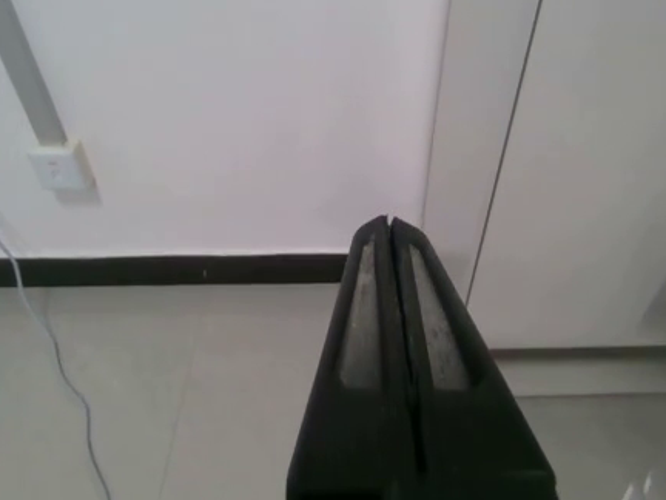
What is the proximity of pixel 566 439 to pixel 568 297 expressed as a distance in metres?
0.292

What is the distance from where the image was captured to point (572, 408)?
846mm

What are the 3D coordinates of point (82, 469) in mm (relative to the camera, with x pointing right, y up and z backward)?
(-387, -340, -771)

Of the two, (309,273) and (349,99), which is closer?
(349,99)

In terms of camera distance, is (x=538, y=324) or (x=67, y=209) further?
(x=67, y=209)

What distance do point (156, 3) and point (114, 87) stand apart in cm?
14.6

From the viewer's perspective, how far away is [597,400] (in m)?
0.859

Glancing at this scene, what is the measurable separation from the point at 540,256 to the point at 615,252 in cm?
10.0

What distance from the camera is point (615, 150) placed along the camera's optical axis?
1.704 feet

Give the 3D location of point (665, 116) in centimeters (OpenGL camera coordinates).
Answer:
(33.9, 13.6, -49.6)

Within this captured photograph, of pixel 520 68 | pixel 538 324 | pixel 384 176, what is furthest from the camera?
pixel 384 176

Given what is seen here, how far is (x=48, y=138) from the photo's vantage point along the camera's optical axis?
79.8cm

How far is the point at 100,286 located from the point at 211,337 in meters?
0.265

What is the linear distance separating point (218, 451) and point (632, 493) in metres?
0.652

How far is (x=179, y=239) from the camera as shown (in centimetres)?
95.9

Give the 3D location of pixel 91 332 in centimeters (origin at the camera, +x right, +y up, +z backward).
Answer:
(-45.0, -15.4, -93.9)

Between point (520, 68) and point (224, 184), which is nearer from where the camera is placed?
point (520, 68)

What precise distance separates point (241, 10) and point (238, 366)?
57.7 cm

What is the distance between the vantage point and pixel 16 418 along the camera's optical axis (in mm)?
828

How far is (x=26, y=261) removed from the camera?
0.965 metres

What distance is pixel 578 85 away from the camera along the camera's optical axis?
46.8 cm

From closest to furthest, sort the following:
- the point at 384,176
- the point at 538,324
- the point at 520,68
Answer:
the point at 520,68 → the point at 538,324 → the point at 384,176

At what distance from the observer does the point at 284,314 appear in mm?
969
